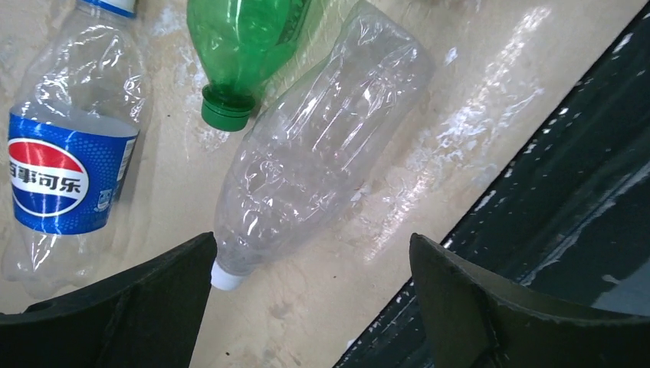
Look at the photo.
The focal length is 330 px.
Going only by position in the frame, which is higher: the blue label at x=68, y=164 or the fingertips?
The blue label at x=68, y=164

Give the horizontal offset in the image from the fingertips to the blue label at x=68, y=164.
15.9 centimetres left

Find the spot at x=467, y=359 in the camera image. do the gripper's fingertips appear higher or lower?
Higher

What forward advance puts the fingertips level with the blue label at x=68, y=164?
Roughly 6.9 centimetres

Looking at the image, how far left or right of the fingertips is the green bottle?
3.4 centimetres left

